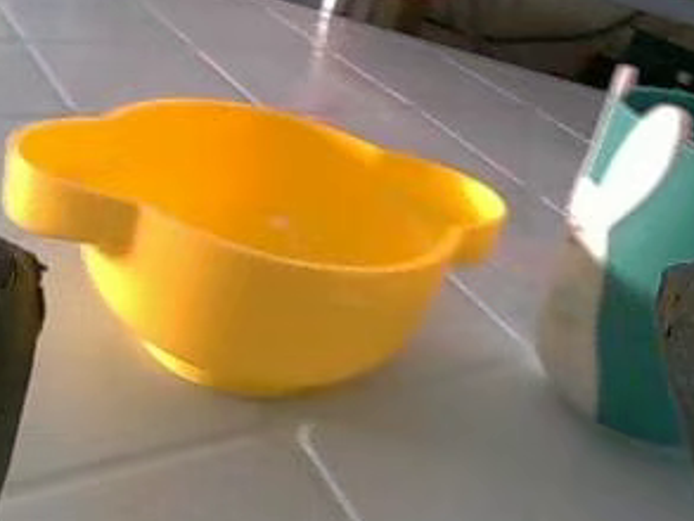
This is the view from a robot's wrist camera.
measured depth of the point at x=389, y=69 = 0.651 m
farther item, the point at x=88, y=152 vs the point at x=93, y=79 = The point at x=93, y=79
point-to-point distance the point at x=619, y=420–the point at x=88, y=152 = 0.177 m
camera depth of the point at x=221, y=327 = 0.238 m
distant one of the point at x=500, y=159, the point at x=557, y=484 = The point at x=500, y=159
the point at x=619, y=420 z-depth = 0.300 m
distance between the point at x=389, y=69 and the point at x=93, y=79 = 0.238 m
